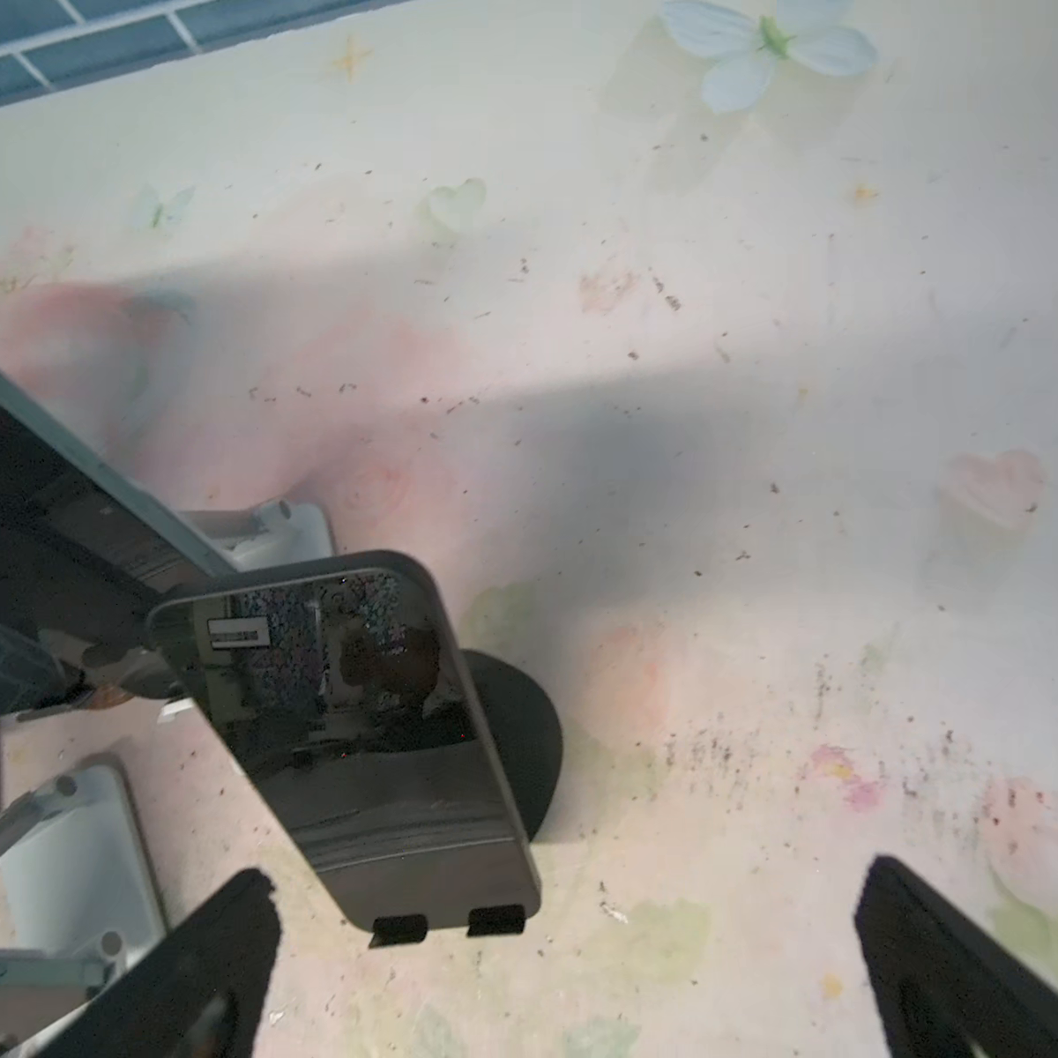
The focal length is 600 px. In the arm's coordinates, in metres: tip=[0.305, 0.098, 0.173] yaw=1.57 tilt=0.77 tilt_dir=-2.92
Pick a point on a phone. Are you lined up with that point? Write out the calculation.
Phone: at (317, 659)
Spot straight below the gripper: (632, 797)
Error right in the image ~ -0.065 m
Error up in the image ~ 0.040 m
Image right, in the arm's axes = (cos(yaw), sin(yaw)) = (cos(1.57), sin(1.57)) = (0.001, 1.000)
Image up, in the arm's axes = (-sin(yaw), cos(yaw)) = (-1.000, 0.001)
Move = error right * image right + error up * image up = -0.065 * (0.001, 1.000) + 0.040 * (-1.000, 0.001) = (-0.040, -0.065) m
Target = tip + move = (0.305, 0.098) + (-0.040, -0.065) = (0.265, 0.033) m
Length of the move = sqrt((-0.040)**2 + (-0.065)**2) = 0.076 m
Lined up (within 0.02 m)? 0.076 >= 0.02, so no
